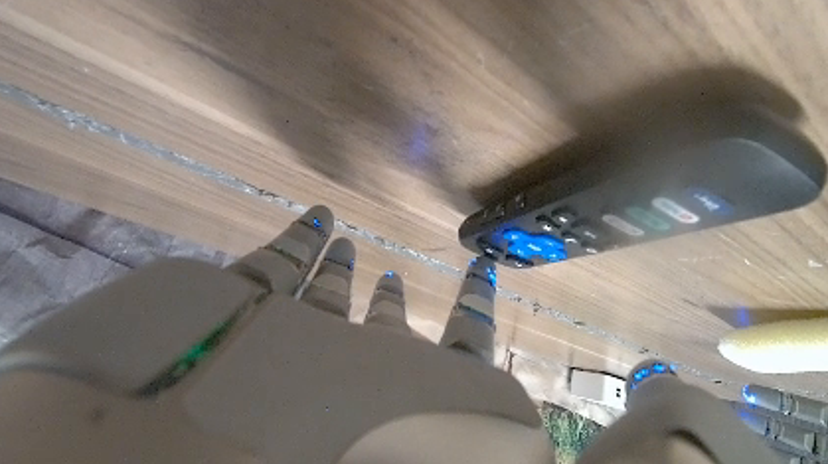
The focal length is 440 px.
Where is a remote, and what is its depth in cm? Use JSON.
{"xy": [716, 172], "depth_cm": 10.7}
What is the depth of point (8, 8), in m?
0.146
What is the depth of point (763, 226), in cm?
16.9
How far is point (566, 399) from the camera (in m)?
0.769
